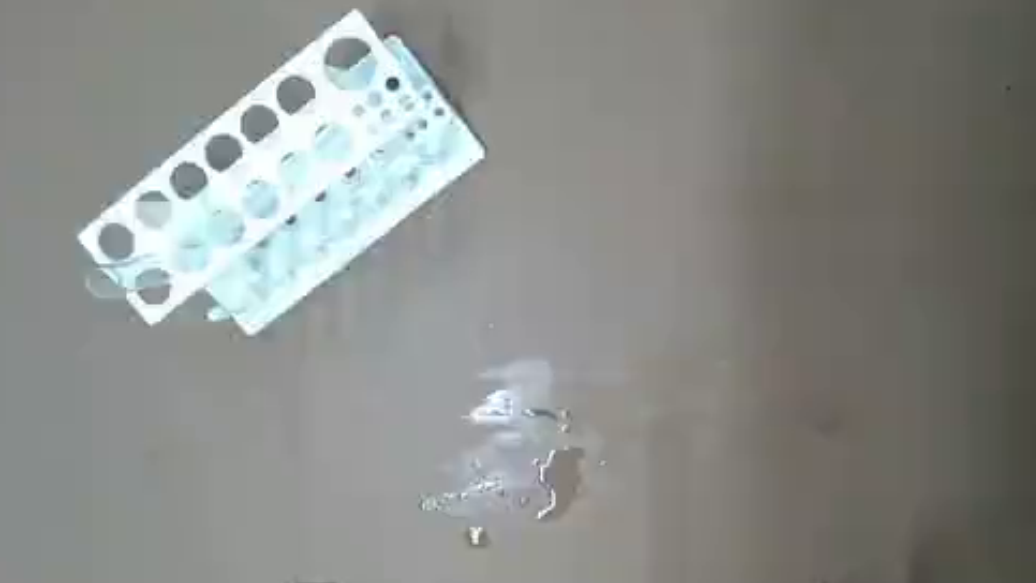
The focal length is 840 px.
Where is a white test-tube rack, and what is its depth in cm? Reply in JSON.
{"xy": [269, 170], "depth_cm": 49.1}
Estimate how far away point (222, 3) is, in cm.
56.4
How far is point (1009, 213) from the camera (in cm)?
58.6
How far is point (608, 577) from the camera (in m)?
0.65
